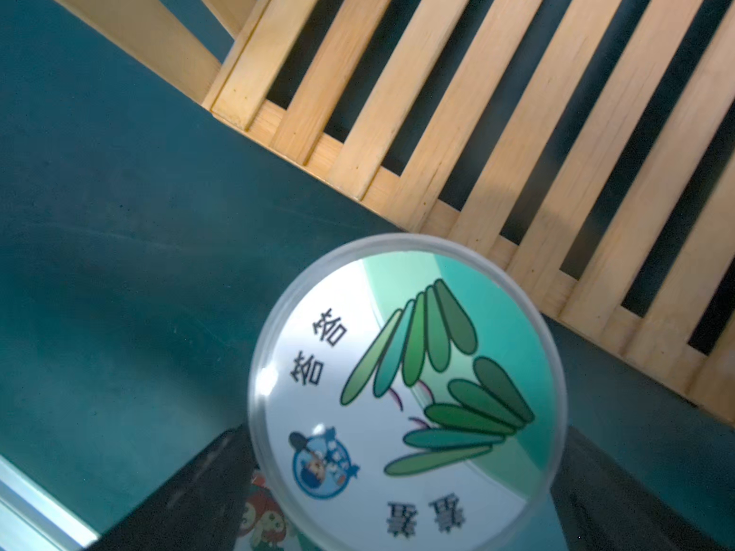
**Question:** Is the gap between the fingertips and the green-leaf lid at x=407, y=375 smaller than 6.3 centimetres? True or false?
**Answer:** true

